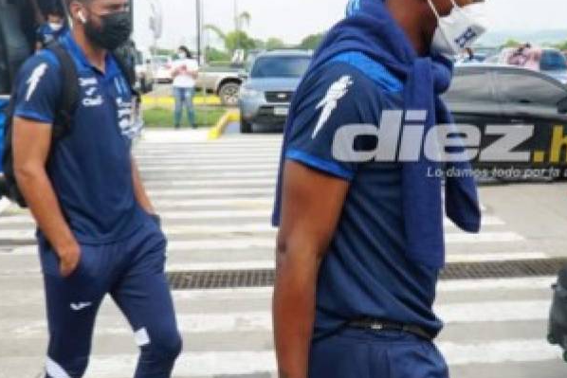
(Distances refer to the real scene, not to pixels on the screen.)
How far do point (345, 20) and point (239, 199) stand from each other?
971 cm

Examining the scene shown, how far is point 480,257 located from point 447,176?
611 centimetres

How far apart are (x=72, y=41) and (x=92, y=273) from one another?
89cm

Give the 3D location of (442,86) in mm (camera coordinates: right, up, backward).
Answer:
(369, 238, -2241)

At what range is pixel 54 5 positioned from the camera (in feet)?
37.3

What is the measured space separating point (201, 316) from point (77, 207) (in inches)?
120

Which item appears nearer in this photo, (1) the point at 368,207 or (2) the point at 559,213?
(1) the point at 368,207

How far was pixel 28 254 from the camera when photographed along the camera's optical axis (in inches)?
348

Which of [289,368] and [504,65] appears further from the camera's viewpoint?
[504,65]

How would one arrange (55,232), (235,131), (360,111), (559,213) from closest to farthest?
(360,111) → (55,232) → (559,213) → (235,131)

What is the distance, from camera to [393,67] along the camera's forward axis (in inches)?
82.7

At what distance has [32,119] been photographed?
11.8 ft

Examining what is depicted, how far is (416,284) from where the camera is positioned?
7.17 feet

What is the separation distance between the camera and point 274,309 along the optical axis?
7.04ft

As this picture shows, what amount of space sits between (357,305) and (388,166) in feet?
1.03

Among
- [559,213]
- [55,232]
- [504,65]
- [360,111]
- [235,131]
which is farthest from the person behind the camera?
[235,131]

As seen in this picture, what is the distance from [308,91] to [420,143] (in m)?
0.27

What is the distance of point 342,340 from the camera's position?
2.16 m

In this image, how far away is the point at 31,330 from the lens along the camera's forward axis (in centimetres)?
646

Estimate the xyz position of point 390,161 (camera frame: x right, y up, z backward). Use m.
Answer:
(0.23, 0.06, -2.09)

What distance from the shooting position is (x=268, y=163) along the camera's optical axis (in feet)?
51.0

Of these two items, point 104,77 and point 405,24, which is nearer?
point 405,24

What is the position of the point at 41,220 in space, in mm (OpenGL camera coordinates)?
(-862, -110, -3578)
